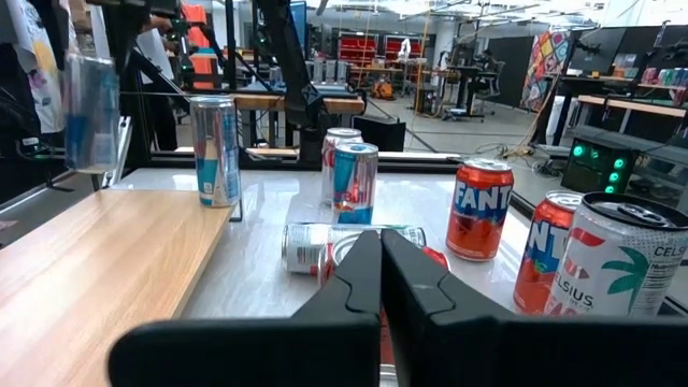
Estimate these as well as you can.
Q: Suppose a person claims the white can seen at <627, 246> is closer to the lens than the red Fanta can seen at <484, 188>. Is that person right or wrong?
A: Right.
Q: Moving sideways at a steady speed, the red Fanta can seen at <484, 188> would exit the picture slowest by heading which way, left or right?
A: Left.
Q: Looking at a transparency of this image from the side where it reads correctly, is the red Fanta can seen at <484, 188> to the left or right?
A: Right.
Q: Would the horizontal pixel coordinate of the centre be smaller than that of the white can seen at <627, 246>?
A: Yes.
Q: Rebuilding this photo as paper cutout layers, should the white can seen at <627, 246> be placed behind the red Fanta can seen at <484, 188>?
A: No.
